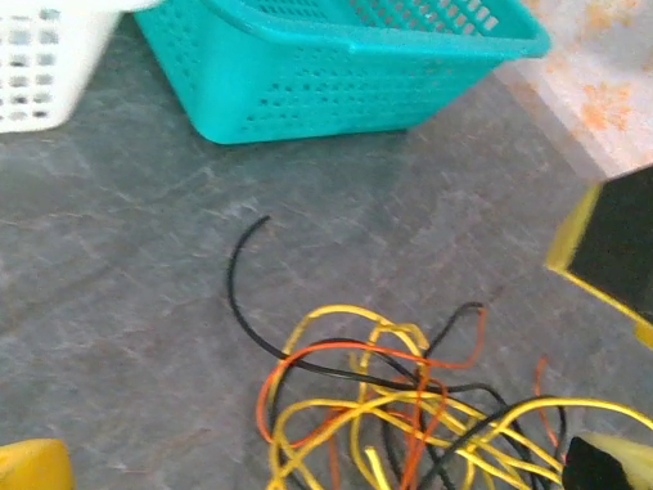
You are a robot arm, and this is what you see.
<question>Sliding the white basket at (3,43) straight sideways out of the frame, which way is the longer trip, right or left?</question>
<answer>right</answer>
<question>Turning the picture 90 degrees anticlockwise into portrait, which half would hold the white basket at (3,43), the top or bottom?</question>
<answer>bottom</answer>
